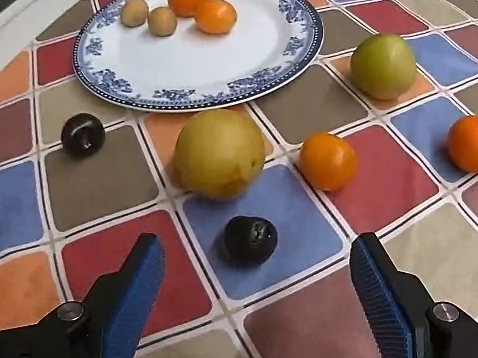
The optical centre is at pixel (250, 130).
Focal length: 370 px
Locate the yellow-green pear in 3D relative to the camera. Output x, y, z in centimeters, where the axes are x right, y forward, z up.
(-1.8, 17.9, -0.6)
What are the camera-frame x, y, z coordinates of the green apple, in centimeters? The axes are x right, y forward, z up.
(8.6, 23.6, 5.1)
